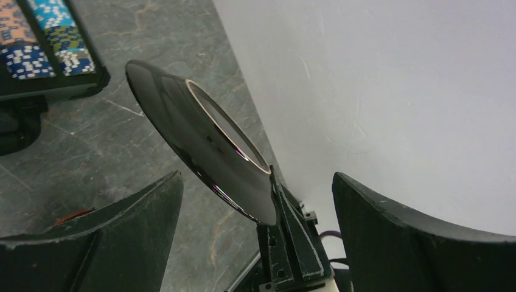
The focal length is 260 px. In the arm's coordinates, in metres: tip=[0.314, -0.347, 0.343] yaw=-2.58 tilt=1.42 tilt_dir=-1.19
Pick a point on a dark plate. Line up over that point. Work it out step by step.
Dark plate: pixel (201, 133)
Spot straight below the gripper: (65, 233)
Error right in the picture ≈ -0.002 m
Error up in the picture ≈ 0.050 m
Picture right, in the arm's axes = (cos(yaw), sin(yaw)) = (cos(-2.58), sin(-2.58)) = (-0.846, -0.533)
Picture up, in the arm's axes = (-sin(yaw), cos(yaw)) = (0.533, -0.846)
Move = error right × picture right + error up × picture up = -0.002 × (-0.846, -0.533) + 0.050 × (0.533, -0.846) = (0.028, -0.041) m
Target = tip + move = (0.314, -0.347) + (0.028, -0.041) = (0.342, -0.388) m
Length of the move = √(0.028² + (-0.041)²) = 0.050 m
Lined up before moving (within 0.02 m)? 0.050 ≥ 0.02, so no
